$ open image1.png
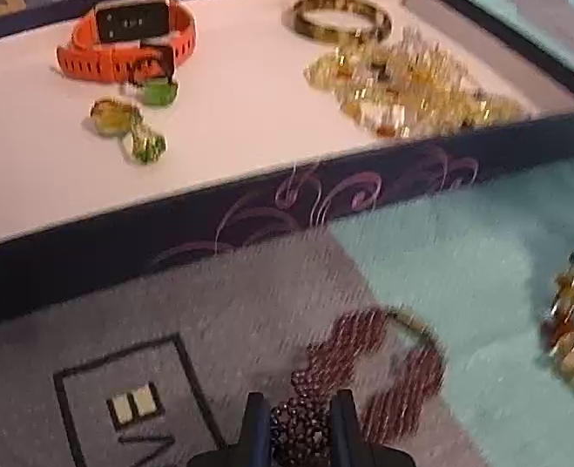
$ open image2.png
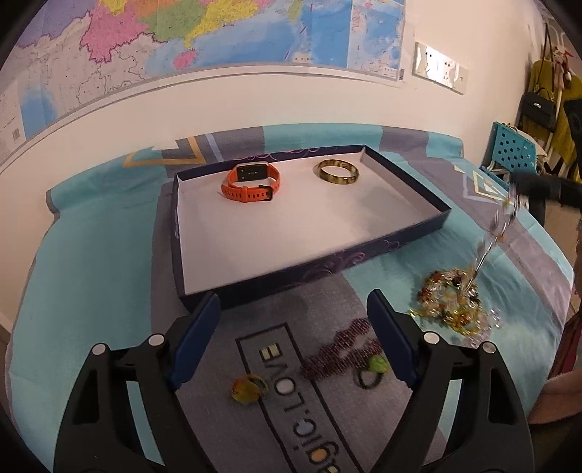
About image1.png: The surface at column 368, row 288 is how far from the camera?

6.7 inches

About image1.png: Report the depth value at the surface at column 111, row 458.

4.8 inches

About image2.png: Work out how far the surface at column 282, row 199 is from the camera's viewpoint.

10.2 inches

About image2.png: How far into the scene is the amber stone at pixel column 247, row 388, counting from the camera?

4.3 inches

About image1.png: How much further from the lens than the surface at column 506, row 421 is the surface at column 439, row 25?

7.3 inches

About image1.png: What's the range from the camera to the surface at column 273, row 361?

5.8 inches

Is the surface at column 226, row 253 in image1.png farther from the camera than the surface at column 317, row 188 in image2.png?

No

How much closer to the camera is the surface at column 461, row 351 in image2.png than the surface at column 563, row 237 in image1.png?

5.3 inches

